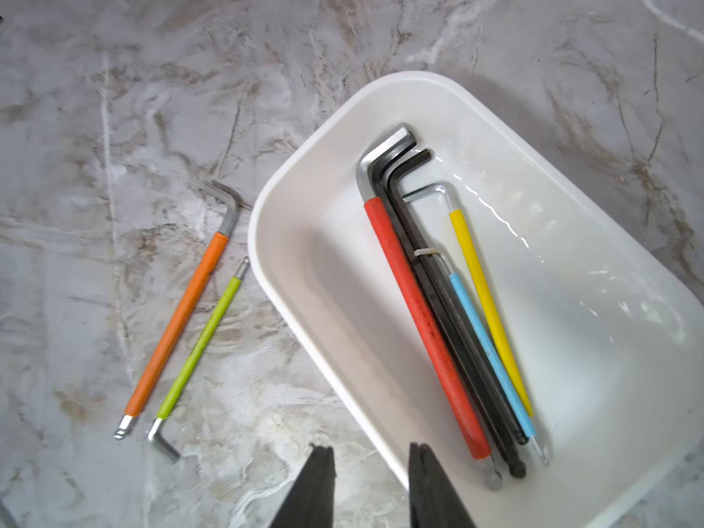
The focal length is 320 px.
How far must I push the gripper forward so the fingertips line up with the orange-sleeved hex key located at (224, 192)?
21.7 centimeters

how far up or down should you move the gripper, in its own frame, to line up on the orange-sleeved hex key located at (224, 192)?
up: 2.5 centimeters

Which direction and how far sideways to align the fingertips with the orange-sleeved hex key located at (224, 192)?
left: 13.1 centimeters

